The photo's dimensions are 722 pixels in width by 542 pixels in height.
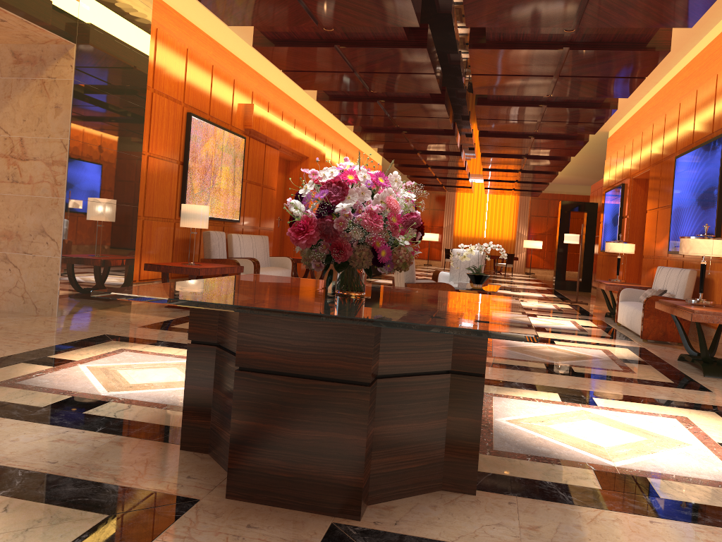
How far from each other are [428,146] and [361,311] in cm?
1269

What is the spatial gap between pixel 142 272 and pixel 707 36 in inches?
323

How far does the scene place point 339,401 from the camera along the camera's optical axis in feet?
7.40

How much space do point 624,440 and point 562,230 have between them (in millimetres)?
14694

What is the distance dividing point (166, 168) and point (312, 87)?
2.68 metres

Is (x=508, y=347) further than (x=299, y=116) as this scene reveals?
No

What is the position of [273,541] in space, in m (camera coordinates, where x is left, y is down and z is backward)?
(0.29, 0.97, -2.05)

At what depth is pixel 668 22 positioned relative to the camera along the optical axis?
596cm

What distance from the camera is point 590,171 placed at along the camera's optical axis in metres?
23.6

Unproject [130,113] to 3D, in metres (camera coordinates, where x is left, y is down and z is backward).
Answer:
(2.68, -1.54, -7.27)

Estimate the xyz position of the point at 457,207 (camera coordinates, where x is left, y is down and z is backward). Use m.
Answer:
(-4.55, -1.83, -29.52)

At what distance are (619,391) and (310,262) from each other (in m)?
3.12

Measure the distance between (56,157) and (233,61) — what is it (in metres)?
4.45

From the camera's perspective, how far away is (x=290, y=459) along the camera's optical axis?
229 centimetres

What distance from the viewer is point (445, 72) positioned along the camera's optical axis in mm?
11435

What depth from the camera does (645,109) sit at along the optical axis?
39.0 ft

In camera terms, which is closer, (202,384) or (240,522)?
(240,522)

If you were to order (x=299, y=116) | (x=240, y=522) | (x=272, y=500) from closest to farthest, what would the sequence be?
1. (x=240, y=522)
2. (x=272, y=500)
3. (x=299, y=116)

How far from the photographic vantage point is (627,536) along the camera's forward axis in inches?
89.6

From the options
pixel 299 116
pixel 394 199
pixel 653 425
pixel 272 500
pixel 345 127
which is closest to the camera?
pixel 272 500

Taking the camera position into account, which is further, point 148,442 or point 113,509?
point 148,442

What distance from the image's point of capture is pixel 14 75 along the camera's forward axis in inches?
252

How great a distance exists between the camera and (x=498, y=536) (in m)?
2.20
